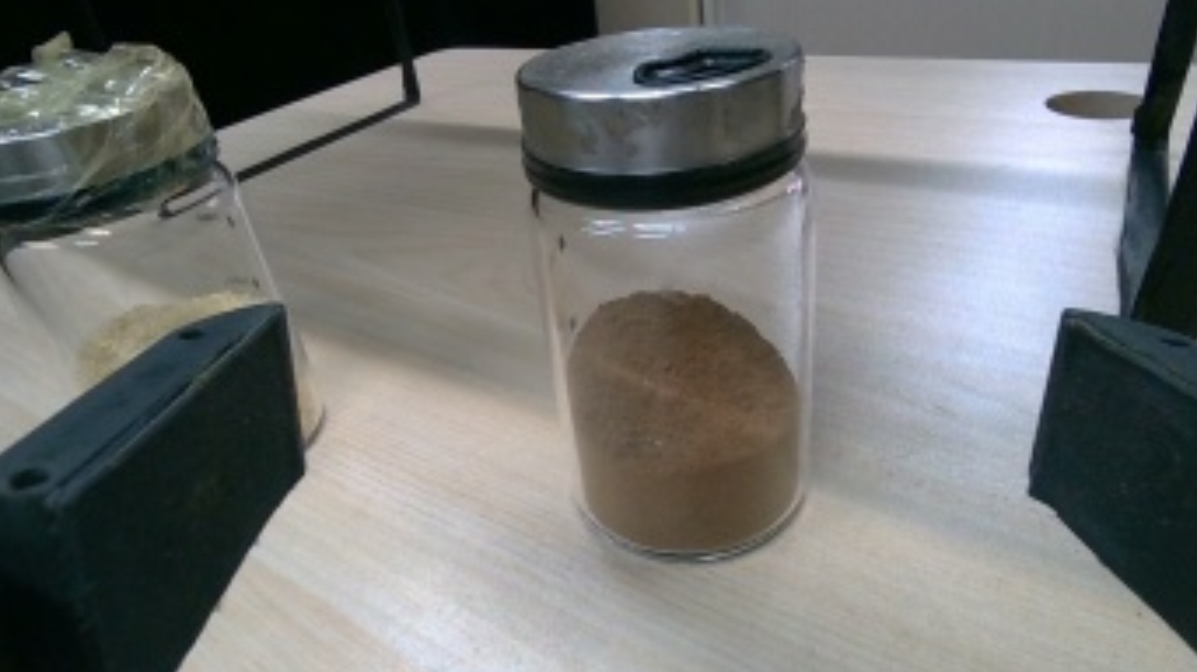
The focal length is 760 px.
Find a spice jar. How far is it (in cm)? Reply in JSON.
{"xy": [659, 110], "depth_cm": 12.6}
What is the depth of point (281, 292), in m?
0.322
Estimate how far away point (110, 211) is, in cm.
17.2
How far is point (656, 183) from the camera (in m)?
0.131
